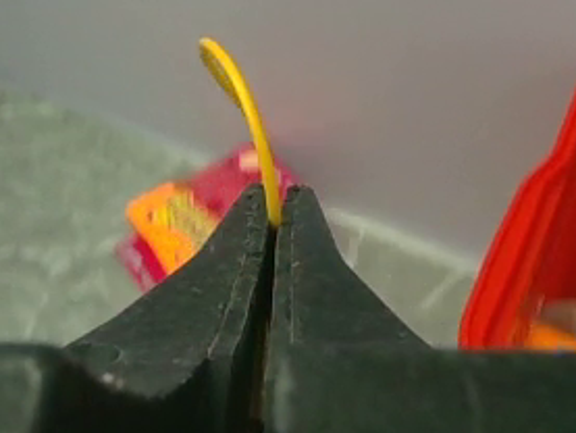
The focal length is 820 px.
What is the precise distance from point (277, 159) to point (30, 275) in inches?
9.12

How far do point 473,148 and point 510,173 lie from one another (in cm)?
3.3

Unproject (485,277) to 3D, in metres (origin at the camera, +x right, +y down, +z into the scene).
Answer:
(0.094, 0.028, 0.395)

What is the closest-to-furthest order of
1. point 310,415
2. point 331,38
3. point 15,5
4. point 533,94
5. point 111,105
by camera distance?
point 310,415
point 533,94
point 331,38
point 15,5
point 111,105

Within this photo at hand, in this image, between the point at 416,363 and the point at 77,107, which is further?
the point at 77,107

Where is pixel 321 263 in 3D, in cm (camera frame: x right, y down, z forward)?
(0.4, 0.6, 10.6)

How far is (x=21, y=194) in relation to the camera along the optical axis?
761mm

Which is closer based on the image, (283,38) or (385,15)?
(385,15)

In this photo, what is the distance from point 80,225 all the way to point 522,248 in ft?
1.46

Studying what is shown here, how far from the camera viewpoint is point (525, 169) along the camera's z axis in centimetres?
59.4

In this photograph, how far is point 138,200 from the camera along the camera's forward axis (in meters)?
0.70

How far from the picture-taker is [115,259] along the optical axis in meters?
0.71

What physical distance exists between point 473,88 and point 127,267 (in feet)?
1.07

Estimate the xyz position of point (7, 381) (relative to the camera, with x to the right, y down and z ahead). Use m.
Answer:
(-0.011, 0.007, 0.035)

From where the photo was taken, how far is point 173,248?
667mm

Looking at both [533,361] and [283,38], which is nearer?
[533,361]

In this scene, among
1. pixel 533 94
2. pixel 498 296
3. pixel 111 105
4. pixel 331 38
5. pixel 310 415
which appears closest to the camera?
pixel 310 415

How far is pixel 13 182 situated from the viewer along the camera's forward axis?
771mm

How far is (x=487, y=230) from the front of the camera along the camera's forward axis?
66.5 centimetres

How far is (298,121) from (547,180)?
0.28 meters

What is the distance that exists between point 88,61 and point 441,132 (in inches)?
13.62

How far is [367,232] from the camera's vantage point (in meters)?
0.72

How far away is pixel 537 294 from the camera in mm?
453
